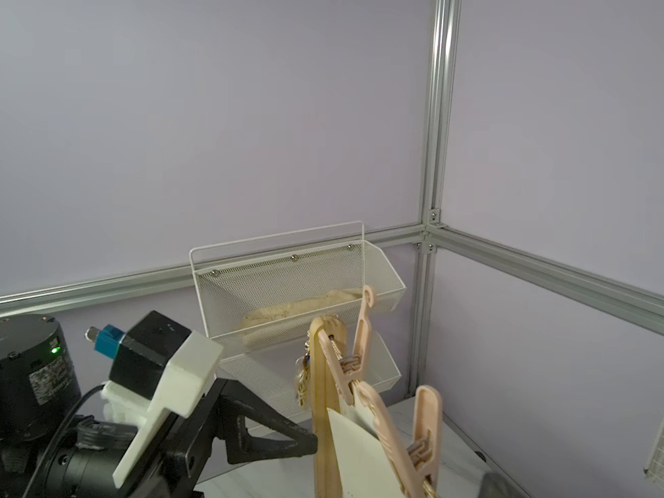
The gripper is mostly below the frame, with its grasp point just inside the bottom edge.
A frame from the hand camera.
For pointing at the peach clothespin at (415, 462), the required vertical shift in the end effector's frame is down.
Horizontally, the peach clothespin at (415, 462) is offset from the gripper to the right.
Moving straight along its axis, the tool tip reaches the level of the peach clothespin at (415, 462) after 2.0 inches.
